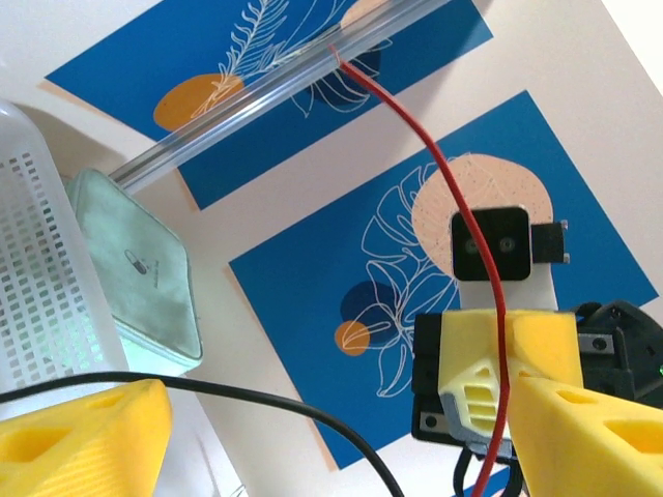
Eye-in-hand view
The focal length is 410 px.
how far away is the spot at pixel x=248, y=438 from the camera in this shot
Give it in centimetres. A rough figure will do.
72 centimetres.
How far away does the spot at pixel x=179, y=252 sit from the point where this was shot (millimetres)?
663 millimetres.
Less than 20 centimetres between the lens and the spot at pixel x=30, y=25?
No.
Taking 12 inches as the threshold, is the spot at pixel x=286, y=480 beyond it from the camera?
Yes.
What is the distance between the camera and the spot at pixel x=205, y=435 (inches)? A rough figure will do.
25 inches.
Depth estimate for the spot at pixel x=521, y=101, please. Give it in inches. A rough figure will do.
28 inches.
